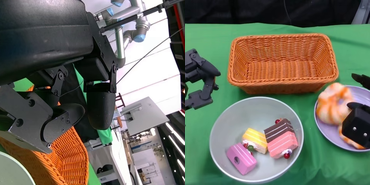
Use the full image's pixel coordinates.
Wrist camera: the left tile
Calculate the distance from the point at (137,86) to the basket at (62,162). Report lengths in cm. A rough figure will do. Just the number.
169

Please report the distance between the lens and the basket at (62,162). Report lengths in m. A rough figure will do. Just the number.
0.47

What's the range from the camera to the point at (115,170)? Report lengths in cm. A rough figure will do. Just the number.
109

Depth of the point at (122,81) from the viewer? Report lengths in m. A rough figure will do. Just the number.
1.98

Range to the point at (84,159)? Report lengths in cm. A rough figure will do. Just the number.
47

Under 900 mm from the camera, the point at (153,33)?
Nope

